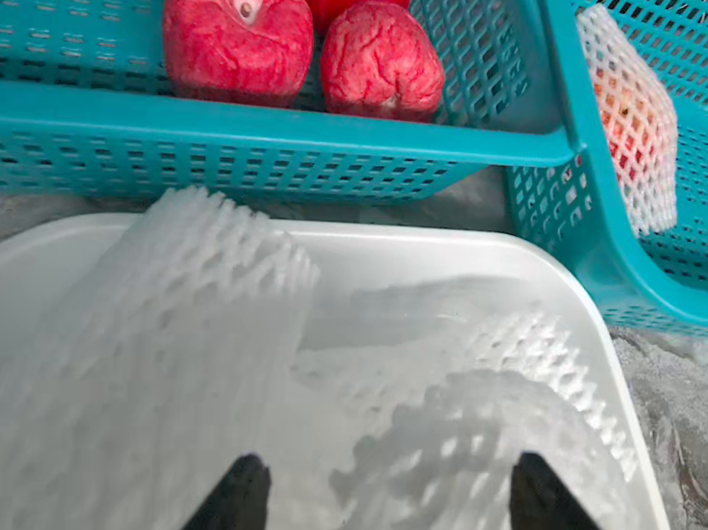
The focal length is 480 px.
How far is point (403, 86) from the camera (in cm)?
24.3
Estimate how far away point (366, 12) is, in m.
0.252
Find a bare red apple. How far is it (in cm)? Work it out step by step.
Pixel: (239, 21)
Edge pixels: (164, 19), (313, 33)
Apparent size = sqrt((313 - 164)^2 + (33 - 19)^2) = 150 px
Real size: about 6.5 cm
Distance from the camera = focal length * real size / apparent size = 480 * 6.5 / 150 = 20.8 cm
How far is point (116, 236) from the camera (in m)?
0.163
